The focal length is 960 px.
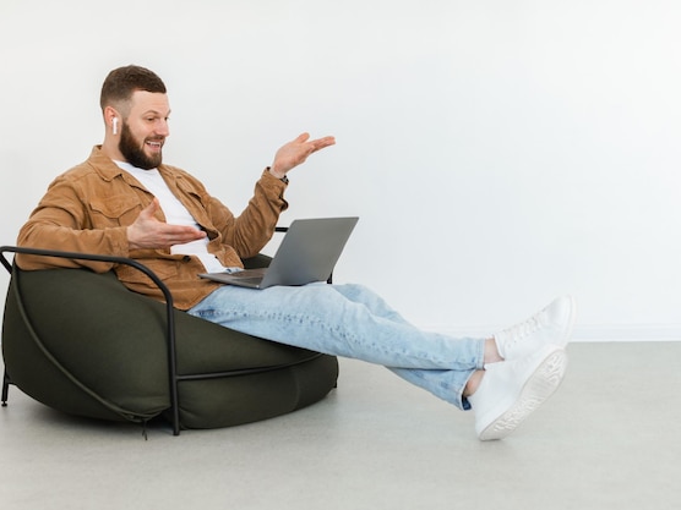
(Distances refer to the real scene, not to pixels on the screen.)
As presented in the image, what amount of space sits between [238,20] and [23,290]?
2364 millimetres

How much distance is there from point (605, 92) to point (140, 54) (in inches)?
97.4

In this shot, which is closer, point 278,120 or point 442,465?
point 442,465

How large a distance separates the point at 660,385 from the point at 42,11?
3.66 m

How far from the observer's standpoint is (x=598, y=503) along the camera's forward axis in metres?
2.36

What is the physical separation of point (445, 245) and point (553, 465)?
253cm

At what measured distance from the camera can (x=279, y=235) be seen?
5140 millimetres

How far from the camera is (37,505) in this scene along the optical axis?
2.44 meters

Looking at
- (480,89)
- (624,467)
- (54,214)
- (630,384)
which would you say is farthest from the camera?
(480,89)

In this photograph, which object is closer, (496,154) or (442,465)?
(442,465)

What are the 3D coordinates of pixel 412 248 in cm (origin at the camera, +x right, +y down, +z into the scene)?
(38, -3, 514)

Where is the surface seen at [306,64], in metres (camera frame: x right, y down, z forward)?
(-0.18, -1.01, 5.09)

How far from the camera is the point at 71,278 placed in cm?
317

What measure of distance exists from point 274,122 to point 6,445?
2.54 m

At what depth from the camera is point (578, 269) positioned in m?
5.10

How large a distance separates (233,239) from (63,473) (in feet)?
4.70

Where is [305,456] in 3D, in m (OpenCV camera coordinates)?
(-0.10, 0.60, 2.84)

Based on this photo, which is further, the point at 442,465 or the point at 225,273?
the point at 225,273

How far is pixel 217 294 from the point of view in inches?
132

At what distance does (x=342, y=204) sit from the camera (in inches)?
201

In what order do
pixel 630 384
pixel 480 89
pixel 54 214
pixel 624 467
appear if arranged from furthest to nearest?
pixel 480 89, pixel 630 384, pixel 54 214, pixel 624 467

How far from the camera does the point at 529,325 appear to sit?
2.83 meters

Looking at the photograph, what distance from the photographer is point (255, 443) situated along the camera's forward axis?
3.00 metres
